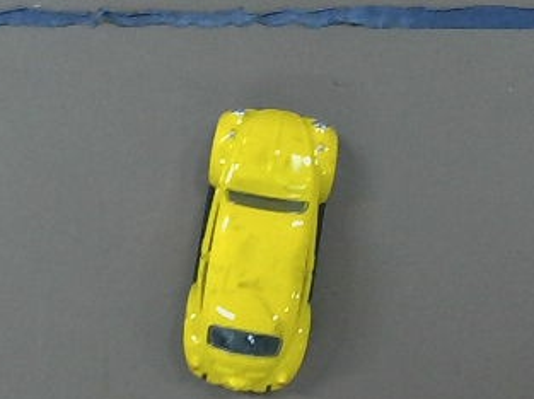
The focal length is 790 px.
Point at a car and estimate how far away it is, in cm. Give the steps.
Location: (272, 156)
Edge pixels: (237, 388), (281, 109)
Span in the image = √((281 - 237)² + (388 - 109)²) = 282 px
Physical span ≈ 10.6 cm
Depth = focal length · physical span / span in the image = 790 · 10.6 / 282 = 29.7 cm
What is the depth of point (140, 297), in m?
0.319
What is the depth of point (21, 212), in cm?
32.7
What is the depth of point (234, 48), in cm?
32.9
